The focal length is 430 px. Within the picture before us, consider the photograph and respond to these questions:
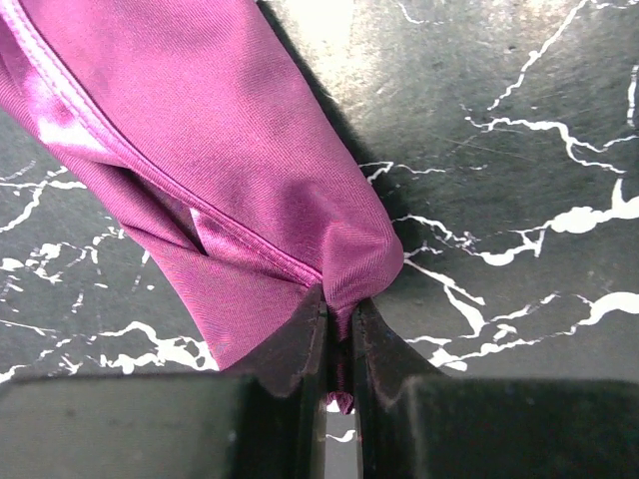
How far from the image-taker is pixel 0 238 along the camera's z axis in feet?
0.59

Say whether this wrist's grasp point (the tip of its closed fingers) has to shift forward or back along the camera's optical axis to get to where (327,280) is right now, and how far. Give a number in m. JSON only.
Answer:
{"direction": "back", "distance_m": 0.026}

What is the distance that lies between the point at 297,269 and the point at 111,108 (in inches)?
2.76

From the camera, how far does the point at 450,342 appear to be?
154 millimetres

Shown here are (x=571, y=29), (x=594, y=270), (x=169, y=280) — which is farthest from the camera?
(x=169, y=280)

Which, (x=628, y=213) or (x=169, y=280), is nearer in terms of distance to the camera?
(x=628, y=213)

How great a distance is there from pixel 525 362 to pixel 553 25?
0.11 meters

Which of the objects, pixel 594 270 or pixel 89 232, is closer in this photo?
pixel 594 270

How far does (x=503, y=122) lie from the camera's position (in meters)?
0.12

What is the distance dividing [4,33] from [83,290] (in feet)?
0.31

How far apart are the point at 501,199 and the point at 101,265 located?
15.1 cm

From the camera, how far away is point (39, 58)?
125 millimetres

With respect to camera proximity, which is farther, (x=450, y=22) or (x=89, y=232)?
(x=89, y=232)

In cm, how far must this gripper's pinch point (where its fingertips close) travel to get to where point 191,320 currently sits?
6.5

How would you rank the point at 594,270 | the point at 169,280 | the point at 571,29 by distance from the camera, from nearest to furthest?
the point at 571,29 → the point at 594,270 → the point at 169,280

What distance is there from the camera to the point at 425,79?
125 mm

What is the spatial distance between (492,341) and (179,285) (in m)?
0.11

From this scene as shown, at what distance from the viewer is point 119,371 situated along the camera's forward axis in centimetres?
19.4

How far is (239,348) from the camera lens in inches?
6.00

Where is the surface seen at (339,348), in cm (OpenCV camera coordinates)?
(0.6, 3.0, 11.7)

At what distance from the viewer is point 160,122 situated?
125mm

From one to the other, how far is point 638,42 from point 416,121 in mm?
62

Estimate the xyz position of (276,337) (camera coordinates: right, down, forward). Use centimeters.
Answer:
(-1.0, 2.2, 9.8)

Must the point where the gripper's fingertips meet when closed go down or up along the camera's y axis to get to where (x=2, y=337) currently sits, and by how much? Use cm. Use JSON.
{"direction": "down", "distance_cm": 2.5}

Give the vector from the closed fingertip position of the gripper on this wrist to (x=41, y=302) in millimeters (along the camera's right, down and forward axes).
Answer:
(-125, 8, 40)

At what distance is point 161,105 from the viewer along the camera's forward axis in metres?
0.12

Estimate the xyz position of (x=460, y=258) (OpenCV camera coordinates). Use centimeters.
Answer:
(4.8, 0.7, 14.2)
